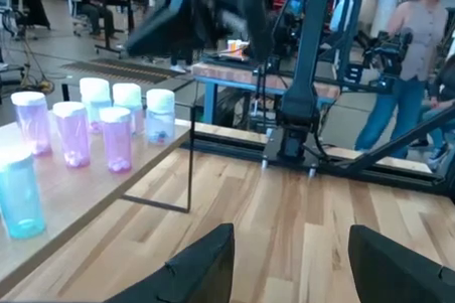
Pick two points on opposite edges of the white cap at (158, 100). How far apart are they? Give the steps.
Real size ≈ 3.4 cm
Edge pixels: (146, 100), (174, 100)
Apparent size = 174 - 146 = 28 px
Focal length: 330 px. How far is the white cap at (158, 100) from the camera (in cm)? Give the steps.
Distance = focal length × real size / apparent size = 330 × 3.4 / 28 = 40.1 cm
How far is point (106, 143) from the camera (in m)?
0.318
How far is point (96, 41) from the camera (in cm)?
504.2
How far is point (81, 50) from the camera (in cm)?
444.9
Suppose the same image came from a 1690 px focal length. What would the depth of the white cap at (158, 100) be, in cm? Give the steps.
Distance = focal length × real size / apparent size = 1690 × 3.4 / 28 = 205.2 cm
